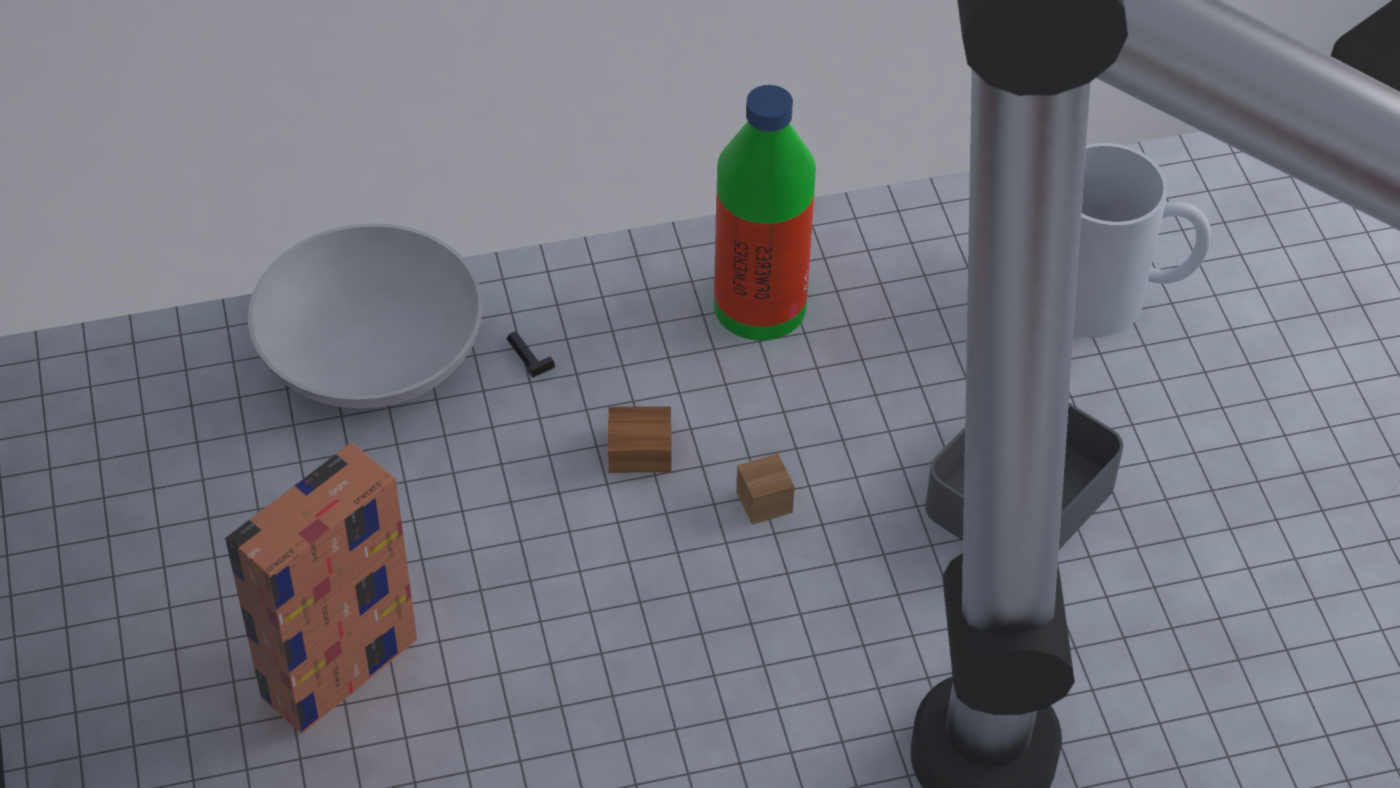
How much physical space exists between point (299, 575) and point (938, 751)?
1.289ft

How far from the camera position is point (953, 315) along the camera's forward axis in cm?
177.6

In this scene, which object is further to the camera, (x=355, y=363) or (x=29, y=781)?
(x=355, y=363)

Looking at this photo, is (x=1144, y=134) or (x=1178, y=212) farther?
(x=1144, y=134)

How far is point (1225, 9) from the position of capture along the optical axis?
41.63 inches

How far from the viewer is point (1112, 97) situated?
3.210 metres

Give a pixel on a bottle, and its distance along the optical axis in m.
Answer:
(764, 221), 1.665 m

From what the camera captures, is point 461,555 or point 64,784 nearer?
point 64,784

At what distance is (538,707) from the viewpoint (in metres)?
1.567

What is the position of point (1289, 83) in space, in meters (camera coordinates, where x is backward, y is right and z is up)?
(-1.055, 0.246, 0.130)

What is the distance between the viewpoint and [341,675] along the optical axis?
5.078 ft

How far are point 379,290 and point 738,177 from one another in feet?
0.944

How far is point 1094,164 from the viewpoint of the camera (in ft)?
5.695

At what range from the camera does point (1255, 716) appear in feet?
5.148

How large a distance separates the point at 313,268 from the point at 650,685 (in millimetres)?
407

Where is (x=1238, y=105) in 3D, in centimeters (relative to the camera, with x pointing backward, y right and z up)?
(-105.6, 22.5, 12.1)

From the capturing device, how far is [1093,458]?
1.688 meters

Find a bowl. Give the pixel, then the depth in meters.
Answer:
(365, 315), 1.764 meters

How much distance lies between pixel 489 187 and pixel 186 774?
1637mm
